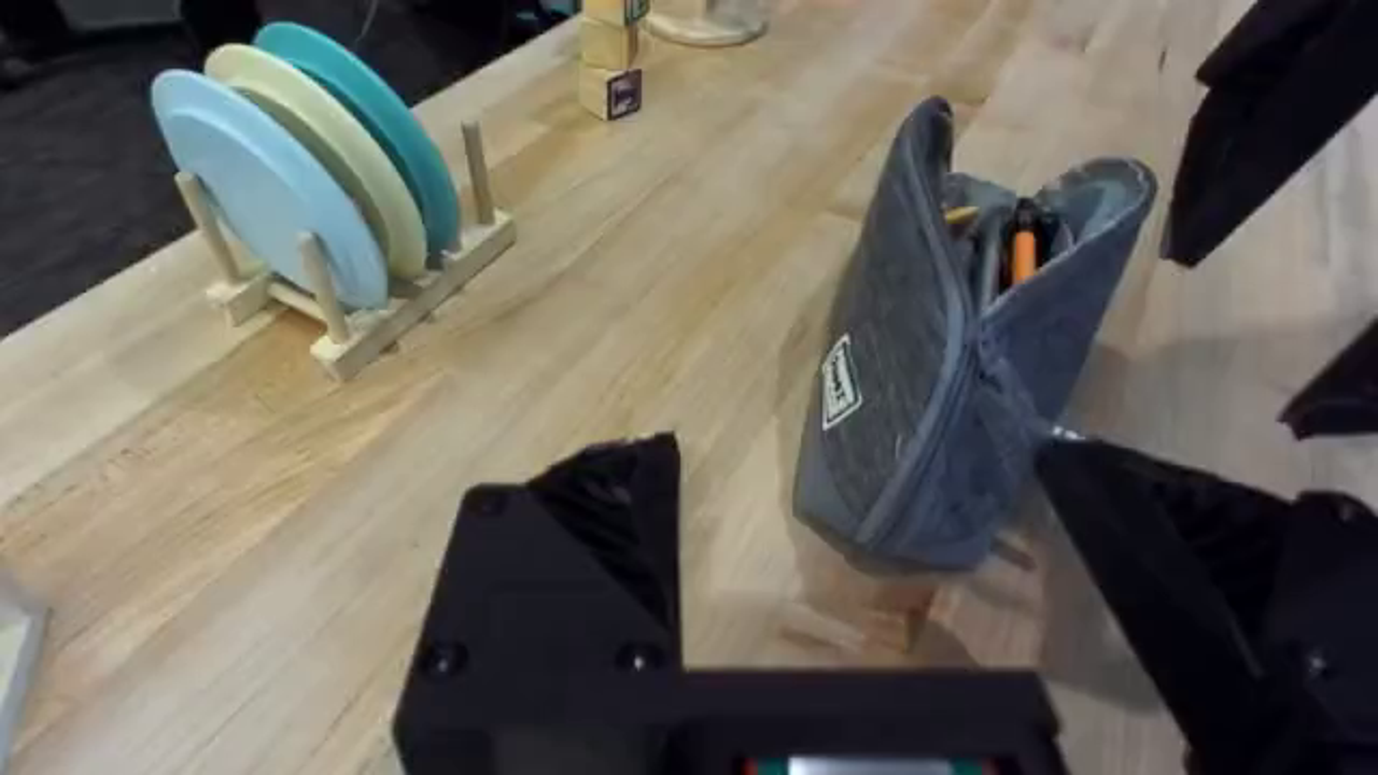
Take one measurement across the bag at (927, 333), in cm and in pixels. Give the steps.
True size ≈ 10.0 cm
Endpoints: (836, 297), (1070, 391)
Apparent size = √((1070 − 836)² + (391 − 297)²) = 252 px
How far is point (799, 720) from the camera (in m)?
0.090
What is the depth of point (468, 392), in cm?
35.0
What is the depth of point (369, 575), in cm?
28.8
